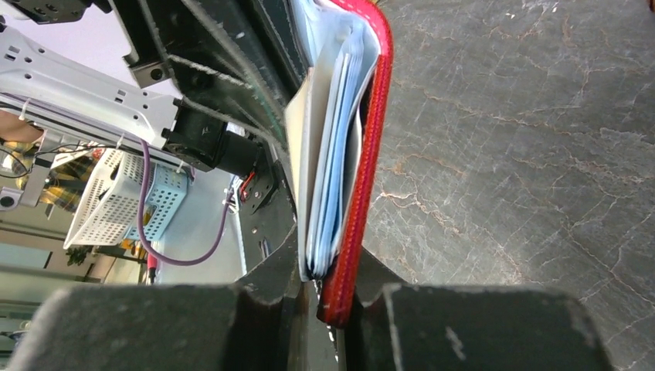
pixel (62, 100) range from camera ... 39.0 centimeters
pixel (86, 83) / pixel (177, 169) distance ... 46.6 centimeters
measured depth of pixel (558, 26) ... 23.2 centimeters
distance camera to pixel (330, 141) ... 8.6 centimeters
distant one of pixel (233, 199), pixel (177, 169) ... Pixel (177, 169)
